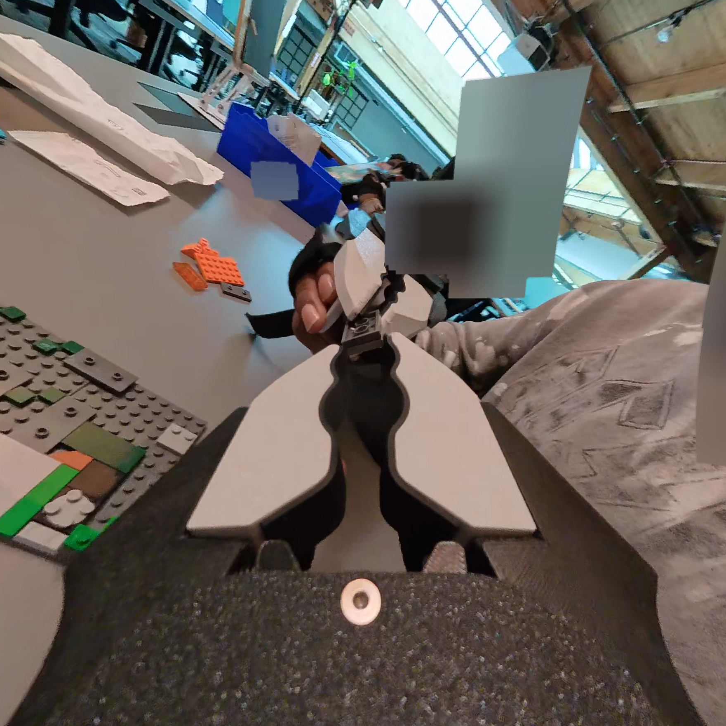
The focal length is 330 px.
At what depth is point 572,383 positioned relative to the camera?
0.944 ft

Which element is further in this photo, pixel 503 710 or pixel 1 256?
pixel 1 256

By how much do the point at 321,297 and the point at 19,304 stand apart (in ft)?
0.585

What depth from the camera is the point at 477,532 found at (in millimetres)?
61

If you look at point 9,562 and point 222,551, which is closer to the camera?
point 222,551

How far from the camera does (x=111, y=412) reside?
0.184 m

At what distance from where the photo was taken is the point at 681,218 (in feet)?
14.820

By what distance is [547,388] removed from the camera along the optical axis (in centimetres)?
30.5

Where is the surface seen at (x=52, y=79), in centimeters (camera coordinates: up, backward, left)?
(29.8, -36.5, 32.7)

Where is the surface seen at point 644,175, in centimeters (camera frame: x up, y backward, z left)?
(241.0, -434.1, -365.9)

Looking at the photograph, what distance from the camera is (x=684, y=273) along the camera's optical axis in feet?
15.608

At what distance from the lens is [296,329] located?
0.247 meters

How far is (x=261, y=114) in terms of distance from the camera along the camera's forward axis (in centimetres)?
504.5

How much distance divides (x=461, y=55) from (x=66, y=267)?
6700 mm

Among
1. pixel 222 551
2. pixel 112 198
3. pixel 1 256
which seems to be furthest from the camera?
pixel 112 198

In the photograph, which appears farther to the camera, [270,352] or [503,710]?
[270,352]

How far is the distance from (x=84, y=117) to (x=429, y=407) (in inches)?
20.00

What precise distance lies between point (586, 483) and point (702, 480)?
0.058 meters

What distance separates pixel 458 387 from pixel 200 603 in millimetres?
81

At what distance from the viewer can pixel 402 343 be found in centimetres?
12.2

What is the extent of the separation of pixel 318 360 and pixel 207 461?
4.9 cm

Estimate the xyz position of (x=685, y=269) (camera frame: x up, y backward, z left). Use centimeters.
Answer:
(129.8, -467.5, -456.7)

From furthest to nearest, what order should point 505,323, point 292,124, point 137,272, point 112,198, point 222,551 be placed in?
point 292,124 → point 505,323 → point 112,198 → point 137,272 → point 222,551
